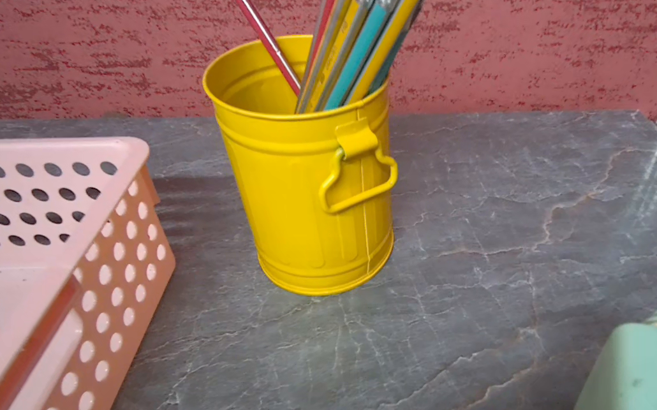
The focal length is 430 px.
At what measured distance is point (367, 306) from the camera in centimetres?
25.8

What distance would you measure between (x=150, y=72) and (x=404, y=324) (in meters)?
0.353

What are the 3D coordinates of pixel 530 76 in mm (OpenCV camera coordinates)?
(205, -122, 411)

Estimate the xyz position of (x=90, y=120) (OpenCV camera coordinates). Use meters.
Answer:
(-0.215, -0.071, 0.471)

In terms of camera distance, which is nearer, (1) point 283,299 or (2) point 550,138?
(1) point 283,299

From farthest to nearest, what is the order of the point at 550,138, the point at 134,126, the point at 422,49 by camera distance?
the point at 134,126 > the point at 422,49 > the point at 550,138

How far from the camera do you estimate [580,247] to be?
0.270 m

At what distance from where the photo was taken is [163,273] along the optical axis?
0.284m

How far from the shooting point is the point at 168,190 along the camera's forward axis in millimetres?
369

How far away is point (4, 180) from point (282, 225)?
0.539 feet

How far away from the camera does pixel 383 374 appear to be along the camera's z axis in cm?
22.3

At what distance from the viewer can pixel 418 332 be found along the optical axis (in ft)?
0.785

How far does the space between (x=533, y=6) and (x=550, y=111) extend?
0.105 meters

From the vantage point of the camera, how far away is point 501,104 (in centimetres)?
43.3

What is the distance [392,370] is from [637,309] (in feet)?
0.511

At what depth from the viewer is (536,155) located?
0.354 meters

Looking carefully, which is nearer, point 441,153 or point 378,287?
point 378,287

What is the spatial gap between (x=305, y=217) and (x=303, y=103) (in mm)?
54

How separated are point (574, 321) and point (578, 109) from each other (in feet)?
0.926

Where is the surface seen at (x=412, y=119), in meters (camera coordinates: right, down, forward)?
(0.085, -0.078, 0.422)

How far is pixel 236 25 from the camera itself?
427 millimetres

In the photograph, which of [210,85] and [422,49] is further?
[422,49]

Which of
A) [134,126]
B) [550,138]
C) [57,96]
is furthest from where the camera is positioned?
[57,96]
